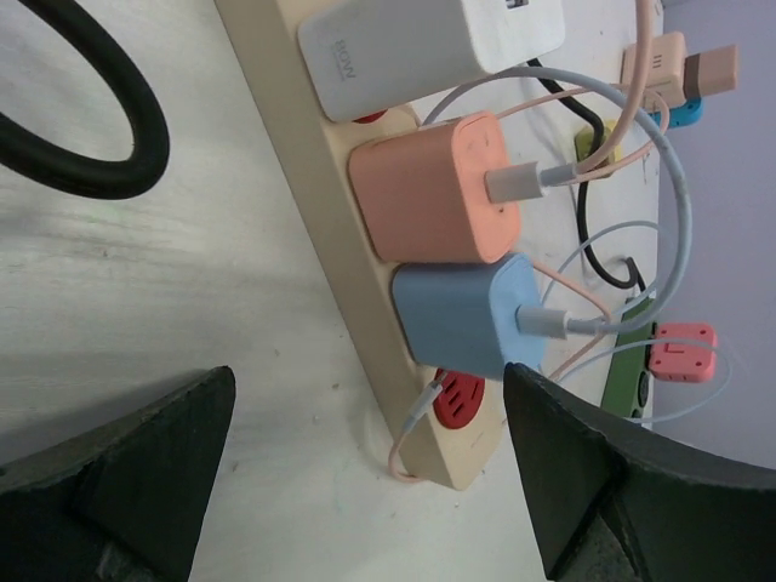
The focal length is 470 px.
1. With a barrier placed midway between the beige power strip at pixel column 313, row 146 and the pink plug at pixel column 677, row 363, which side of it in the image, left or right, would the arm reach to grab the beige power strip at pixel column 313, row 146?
left
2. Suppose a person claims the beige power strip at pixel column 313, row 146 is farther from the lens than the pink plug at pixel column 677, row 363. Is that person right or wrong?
wrong
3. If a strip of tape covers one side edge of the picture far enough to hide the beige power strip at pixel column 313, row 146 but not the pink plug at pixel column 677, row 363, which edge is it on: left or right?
left
